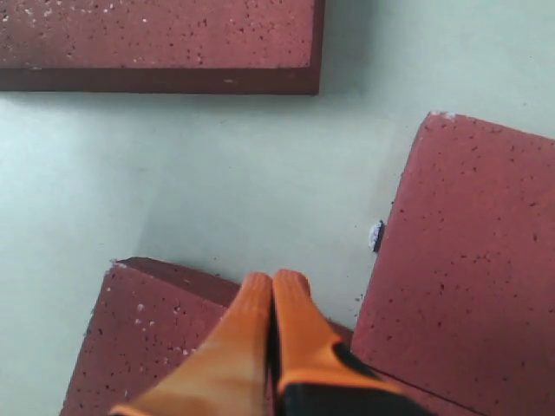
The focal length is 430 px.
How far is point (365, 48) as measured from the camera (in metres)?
0.248

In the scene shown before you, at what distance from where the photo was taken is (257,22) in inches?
8.21

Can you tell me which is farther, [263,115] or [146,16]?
[263,115]

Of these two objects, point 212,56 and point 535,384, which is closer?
point 535,384

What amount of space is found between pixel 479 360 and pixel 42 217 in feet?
0.872

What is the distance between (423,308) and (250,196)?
11.6 cm

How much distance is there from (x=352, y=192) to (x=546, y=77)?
0.117 metres

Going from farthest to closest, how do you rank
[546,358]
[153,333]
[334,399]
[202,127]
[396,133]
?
[202,127] → [396,133] → [153,333] → [546,358] → [334,399]

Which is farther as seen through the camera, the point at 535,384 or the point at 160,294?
the point at 160,294

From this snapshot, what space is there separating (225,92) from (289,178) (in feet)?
0.215

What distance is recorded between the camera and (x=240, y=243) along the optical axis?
0.843ft

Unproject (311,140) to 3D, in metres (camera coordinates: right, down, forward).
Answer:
(0.021, -0.029, 0.252)

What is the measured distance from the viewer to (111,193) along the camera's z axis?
0.275 m

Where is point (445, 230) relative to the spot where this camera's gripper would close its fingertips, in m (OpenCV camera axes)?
(0.074, -0.014, 0.067)

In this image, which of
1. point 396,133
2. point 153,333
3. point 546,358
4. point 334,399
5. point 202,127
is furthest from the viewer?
point 202,127

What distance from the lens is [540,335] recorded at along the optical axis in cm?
17.8

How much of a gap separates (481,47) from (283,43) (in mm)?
113

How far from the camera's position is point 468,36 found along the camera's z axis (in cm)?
23.7

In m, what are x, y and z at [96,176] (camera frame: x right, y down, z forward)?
(-0.116, -0.008, 0.278)

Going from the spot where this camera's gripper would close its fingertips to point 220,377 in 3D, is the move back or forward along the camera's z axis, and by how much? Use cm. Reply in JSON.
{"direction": "back", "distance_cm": 5.2}

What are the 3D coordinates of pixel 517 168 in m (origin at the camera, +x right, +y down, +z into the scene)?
(0.102, -0.009, 0.183)

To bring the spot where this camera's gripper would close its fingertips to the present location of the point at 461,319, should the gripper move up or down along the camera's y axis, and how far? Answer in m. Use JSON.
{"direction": "down", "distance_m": 0.024}

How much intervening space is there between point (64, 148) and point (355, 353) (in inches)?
8.70

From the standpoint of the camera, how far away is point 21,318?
283 mm

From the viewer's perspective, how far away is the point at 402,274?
0.190 m

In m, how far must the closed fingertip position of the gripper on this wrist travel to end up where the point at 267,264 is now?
0.134

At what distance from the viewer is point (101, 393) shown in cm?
21.6
